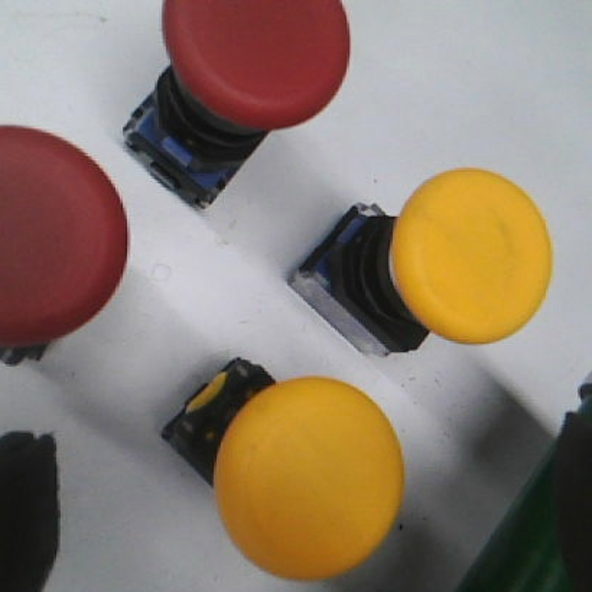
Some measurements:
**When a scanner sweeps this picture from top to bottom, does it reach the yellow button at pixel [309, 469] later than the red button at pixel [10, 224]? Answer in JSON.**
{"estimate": "yes"}

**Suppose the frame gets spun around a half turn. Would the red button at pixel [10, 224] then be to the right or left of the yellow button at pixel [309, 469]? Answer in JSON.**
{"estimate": "right"}

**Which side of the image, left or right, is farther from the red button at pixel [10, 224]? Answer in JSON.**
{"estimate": "right"}

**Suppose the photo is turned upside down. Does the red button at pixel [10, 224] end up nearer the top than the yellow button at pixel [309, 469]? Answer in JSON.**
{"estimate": "no"}

